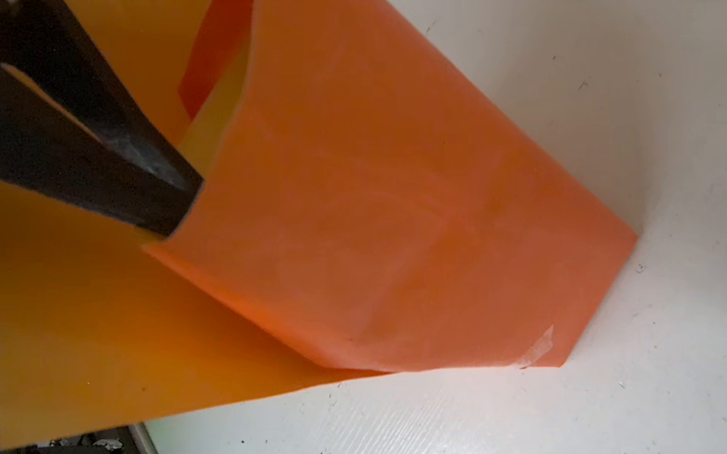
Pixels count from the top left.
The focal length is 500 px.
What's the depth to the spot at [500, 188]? Depth: 13.9 cm.
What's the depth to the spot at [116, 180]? Depth: 12.2 cm.
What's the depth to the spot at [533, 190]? Depth: 15.1 cm.
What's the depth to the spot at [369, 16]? Depth: 10.3 cm.
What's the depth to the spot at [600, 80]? Depth: 26.7 cm.
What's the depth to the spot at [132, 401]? Depth: 12.4 cm.
